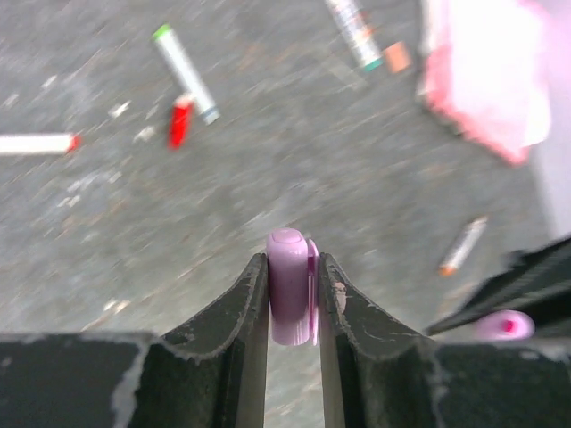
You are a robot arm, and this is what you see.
- Camera-wise, the point at 345,210 or the point at 440,79, which is closer?
= point at 345,210
- What's nearer the camera in this picture, the point at 372,227 or the point at 240,193?
= point at 240,193
- is the camera less than 20 centimetres away from the point at 451,201
Reply YES or NO.
= NO
- closest to cam between the point at 309,135 and the point at 227,188?
= point at 227,188
